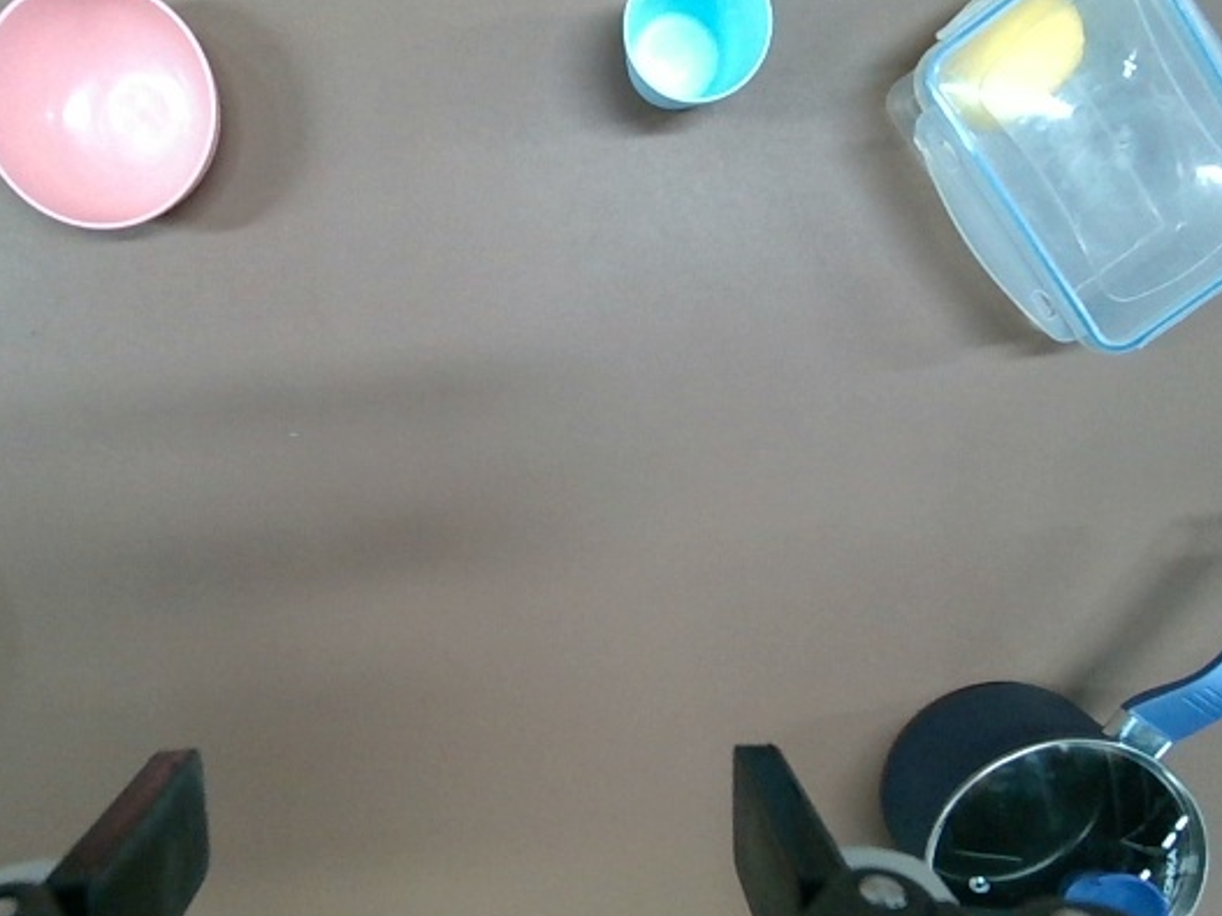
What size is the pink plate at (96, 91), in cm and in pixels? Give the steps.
Actual span ≈ 13.6 cm
Edges: (12, 186), (179, 18)
Span in the image = √((179 − 12)² + (186 − 18)²) = 237 px
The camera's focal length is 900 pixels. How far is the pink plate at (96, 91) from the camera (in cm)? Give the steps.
Depth = focal length × actual span ÷ span in the image = 900 × 13.6 ÷ 237 = 51.6 cm
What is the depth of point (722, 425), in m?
0.579
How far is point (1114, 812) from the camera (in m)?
0.557
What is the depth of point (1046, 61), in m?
0.492
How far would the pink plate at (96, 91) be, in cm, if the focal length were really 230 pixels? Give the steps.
Depth = focal length × actual span ÷ span in the image = 230 × 13.6 ÷ 237 = 13.2 cm
